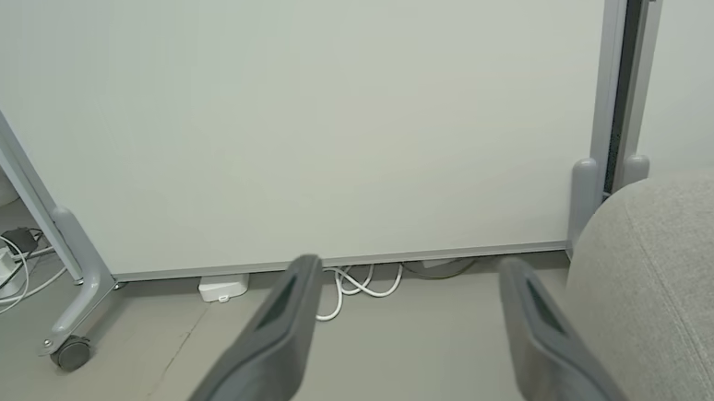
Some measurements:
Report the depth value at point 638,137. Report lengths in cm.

68.1

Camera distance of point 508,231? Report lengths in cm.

80.1

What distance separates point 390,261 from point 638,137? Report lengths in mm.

484

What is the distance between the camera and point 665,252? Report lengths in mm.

337

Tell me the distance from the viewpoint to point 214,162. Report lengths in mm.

818

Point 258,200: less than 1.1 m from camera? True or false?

true

